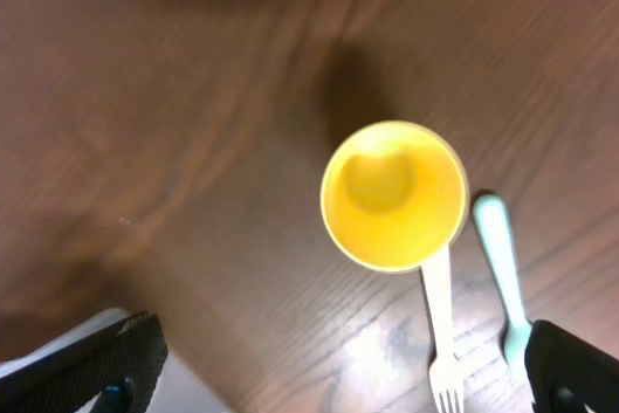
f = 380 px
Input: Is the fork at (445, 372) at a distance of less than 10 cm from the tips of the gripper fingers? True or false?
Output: false
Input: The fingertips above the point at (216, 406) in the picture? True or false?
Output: True.
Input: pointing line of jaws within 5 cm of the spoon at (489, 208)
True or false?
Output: false
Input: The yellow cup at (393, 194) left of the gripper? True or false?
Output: false
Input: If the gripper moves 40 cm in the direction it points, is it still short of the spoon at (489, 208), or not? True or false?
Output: false
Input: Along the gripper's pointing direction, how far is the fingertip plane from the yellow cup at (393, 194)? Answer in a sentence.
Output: The approach-axis offset between the TCP and the yellow cup at (393, 194) is 18.2 cm.
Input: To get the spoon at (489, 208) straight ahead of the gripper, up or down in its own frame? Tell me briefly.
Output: It's down.
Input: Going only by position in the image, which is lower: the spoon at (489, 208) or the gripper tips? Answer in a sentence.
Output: The gripper tips are lower in the image.
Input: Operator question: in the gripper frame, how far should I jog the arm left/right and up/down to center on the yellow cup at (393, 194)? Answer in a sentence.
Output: It's 3.8 cm to the right and 3.3 cm down in the gripper's frame.
